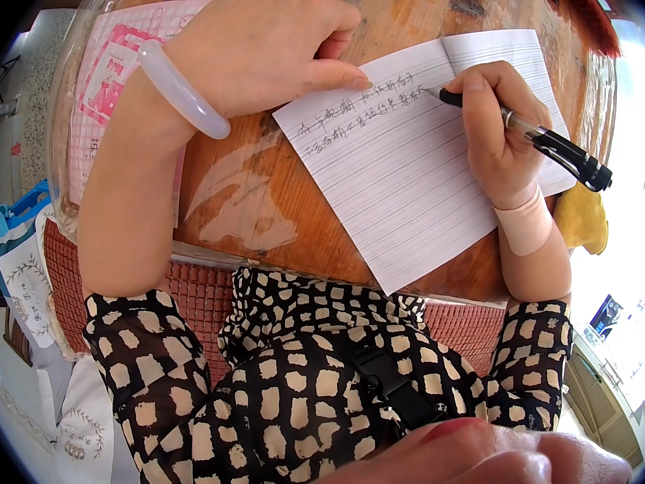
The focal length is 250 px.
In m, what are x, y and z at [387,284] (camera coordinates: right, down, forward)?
(0.062, 0.041, 0.228)

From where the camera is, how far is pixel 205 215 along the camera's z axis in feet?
0.60

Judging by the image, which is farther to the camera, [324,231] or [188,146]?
[324,231]

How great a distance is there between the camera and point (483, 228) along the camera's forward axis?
20.8cm

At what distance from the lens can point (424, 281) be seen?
0.23m

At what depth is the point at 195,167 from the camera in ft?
0.54

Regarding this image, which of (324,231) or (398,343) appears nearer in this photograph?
(324,231)

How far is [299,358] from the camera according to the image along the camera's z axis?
19.4 cm

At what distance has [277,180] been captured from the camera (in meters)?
0.18

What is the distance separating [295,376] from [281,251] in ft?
0.34

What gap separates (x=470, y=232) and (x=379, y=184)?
11.0 centimetres

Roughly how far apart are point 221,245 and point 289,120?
0.378 ft

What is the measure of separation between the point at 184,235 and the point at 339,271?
0.14 meters

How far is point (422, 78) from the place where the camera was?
14.5 centimetres

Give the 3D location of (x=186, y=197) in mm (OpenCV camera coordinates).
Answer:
(-109, -36, 175)

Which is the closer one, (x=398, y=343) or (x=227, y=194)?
(x=227, y=194)

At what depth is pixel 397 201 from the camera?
0.19 metres

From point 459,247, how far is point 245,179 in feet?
0.67

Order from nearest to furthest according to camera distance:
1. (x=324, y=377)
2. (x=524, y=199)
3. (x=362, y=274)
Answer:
1. (x=524, y=199)
2. (x=324, y=377)
3. (x=362, y=274)

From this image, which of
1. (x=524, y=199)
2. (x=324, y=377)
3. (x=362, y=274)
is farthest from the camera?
(x=362, y=274)

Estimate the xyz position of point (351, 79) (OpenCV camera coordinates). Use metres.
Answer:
(0.017, -0.101, 0.128)

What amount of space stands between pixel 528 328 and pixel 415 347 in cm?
13.4

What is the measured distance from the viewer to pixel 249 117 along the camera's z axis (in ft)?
0.50
